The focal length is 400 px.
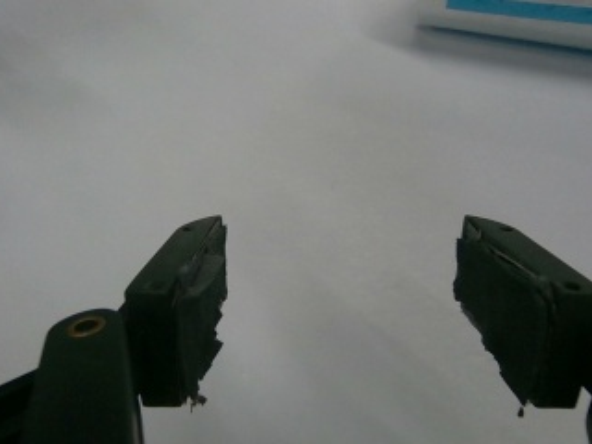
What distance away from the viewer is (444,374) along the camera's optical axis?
0.494 ft

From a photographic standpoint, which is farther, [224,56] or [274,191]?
[224,56]

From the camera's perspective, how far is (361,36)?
0.234m

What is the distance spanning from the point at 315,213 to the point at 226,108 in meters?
0.082

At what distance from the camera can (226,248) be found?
18.3cm

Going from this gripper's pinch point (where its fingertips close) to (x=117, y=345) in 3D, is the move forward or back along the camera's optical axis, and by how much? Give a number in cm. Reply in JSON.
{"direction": "back", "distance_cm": 5.0}

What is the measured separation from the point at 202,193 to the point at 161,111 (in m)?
0.061

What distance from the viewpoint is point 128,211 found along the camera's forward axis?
198mm

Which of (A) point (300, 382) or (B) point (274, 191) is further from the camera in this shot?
(B) point (274, 191)

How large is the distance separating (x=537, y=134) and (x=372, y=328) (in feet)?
0.414

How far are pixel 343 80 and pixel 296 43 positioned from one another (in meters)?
0.041

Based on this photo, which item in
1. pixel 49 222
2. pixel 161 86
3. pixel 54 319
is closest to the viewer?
pixel 54 319

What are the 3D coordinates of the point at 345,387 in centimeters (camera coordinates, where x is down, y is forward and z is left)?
(6.3, 15.3, -1.9)

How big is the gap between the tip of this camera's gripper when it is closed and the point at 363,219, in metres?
0.073

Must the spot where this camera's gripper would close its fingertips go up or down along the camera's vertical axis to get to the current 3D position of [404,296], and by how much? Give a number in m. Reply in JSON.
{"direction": "down", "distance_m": 0.025}

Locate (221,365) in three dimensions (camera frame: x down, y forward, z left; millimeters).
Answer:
(57, 161, 30)

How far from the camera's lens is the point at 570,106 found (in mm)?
197

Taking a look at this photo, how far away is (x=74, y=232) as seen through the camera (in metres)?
0.196

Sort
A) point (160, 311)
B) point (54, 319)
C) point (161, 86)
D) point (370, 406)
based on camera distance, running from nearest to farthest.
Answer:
1. point (160, 311)
2. point (370, 406)
3. point (54, 319)
4. point (161, 86)

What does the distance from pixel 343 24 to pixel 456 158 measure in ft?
0.365

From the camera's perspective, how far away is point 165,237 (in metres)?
0.189

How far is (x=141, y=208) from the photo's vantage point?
198mm

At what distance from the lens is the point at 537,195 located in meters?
0.178

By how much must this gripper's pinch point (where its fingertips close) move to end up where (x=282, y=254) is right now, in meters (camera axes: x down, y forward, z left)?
(0.008, 0.068, 0.018)

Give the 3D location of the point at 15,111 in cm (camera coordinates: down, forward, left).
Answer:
(-6.4, 23.5, 16.2)

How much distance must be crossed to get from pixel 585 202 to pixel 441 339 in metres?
0.092
